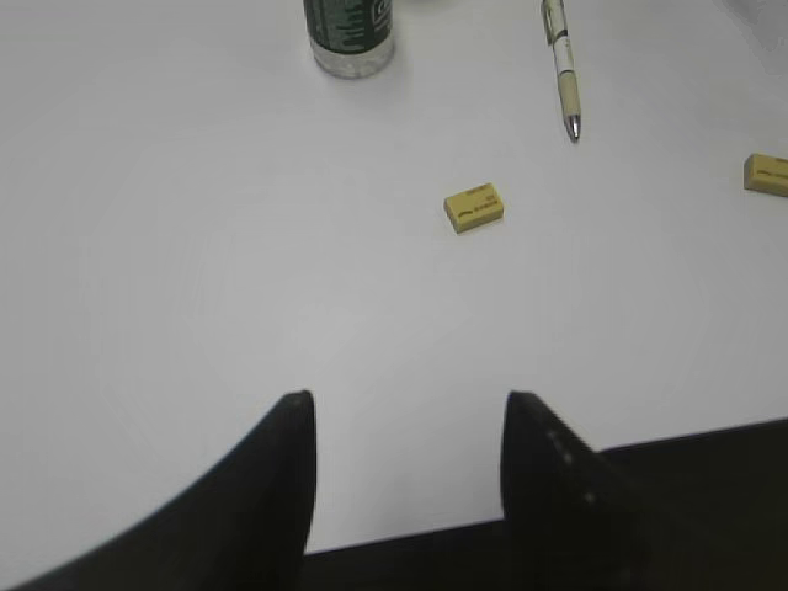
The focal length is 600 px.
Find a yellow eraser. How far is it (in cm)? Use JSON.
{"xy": [472, 208], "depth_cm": 37.0}
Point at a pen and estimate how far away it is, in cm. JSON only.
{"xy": [573, 122], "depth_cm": 40.6}
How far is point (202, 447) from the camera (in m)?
0.318
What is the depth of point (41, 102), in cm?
41.9
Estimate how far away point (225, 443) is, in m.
0.319
